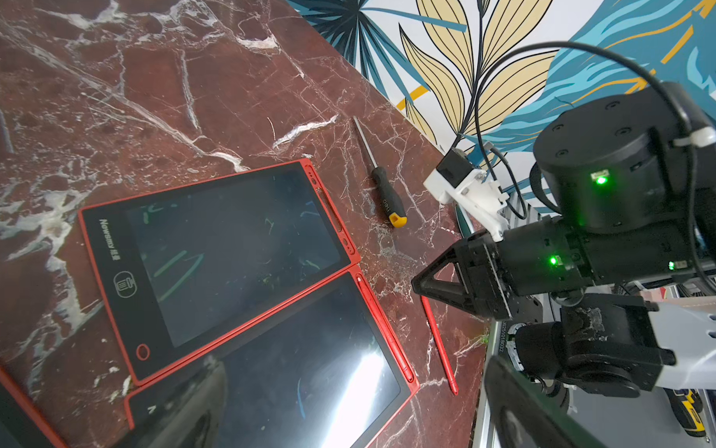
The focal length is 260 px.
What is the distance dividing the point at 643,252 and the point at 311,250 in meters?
0.269

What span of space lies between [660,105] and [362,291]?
26.5 cm

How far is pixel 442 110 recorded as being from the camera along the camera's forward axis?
527mm

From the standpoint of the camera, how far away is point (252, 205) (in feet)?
0.933

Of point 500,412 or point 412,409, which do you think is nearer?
point 500,412

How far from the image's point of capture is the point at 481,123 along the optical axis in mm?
509

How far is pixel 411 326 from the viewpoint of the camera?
323mm

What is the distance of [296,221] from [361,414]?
19.5 centimetres

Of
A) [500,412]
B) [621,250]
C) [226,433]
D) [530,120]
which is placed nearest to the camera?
[500,412]

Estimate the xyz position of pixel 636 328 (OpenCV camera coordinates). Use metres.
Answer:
(0.278, 0.098, 0.266)

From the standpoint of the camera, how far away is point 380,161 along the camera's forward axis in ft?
1.353

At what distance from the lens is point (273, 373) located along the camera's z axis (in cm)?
23.4

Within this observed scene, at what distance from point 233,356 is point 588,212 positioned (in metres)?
0.283

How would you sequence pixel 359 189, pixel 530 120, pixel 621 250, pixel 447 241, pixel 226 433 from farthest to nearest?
pixel 530 120 > pixel 447 241 > pixel 359 189 > pixel 226 433 > pixel 621 250

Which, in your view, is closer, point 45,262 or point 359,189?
point 45,262

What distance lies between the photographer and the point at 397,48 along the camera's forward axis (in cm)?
49.2

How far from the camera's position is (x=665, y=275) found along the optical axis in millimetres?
173

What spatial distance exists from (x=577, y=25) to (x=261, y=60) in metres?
0.452

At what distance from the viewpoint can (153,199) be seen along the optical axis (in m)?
0.242

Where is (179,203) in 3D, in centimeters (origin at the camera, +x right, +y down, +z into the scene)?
(-17.3, -1.9, 25.1)

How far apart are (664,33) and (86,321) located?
2.241 feet

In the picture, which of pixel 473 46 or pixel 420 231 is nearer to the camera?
pixel 420 231

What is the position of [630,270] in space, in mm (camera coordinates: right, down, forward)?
(184, 29, 180)
